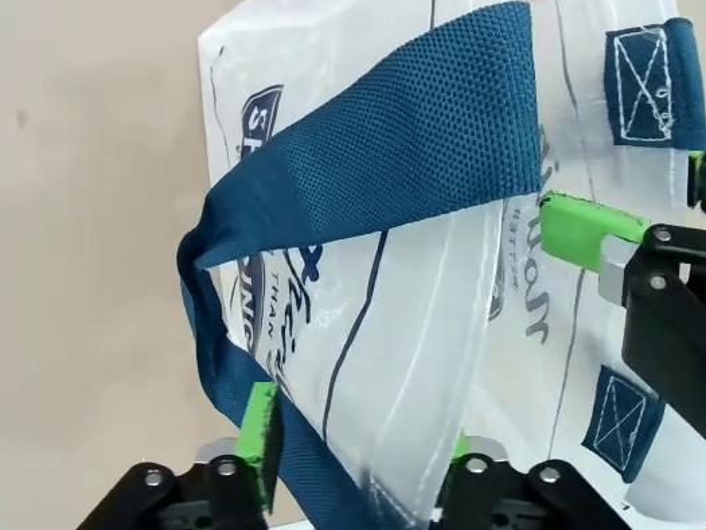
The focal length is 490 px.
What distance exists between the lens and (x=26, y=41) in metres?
0.277

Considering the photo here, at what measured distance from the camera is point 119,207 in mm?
335

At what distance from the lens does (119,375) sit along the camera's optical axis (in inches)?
14.45

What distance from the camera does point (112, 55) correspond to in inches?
11.93

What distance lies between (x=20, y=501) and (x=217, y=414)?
23.6 centimetres

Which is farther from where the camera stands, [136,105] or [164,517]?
[136,105]

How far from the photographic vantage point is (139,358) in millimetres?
369

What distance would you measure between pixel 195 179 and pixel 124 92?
8.6 centimetres

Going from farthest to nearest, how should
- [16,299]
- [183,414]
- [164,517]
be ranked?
1. [183,414]
2. [16,299]
3. [164,517]

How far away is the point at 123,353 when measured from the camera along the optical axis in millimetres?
363

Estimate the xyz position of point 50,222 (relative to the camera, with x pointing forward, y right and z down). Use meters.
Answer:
(0.320, -0.229, -0.031)

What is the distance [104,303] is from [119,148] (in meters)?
0.120

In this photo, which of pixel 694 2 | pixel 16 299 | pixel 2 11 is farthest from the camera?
pixel 694 2

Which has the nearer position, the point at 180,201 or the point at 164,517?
the point at 164,517

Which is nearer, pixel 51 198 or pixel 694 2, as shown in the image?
pixel 51 198

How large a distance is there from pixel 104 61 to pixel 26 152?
0.090m

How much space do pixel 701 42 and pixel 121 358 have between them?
753 millimetres

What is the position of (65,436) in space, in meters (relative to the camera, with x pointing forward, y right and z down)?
(0.363, -0.256, 0.153)

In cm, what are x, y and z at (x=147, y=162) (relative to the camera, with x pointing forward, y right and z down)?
(33.3, -15.2, -7.5)

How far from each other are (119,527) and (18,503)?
44.1 centimetres

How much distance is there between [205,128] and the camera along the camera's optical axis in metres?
0.336

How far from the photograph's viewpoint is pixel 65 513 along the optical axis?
1.244 ft

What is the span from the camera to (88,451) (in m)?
0.373
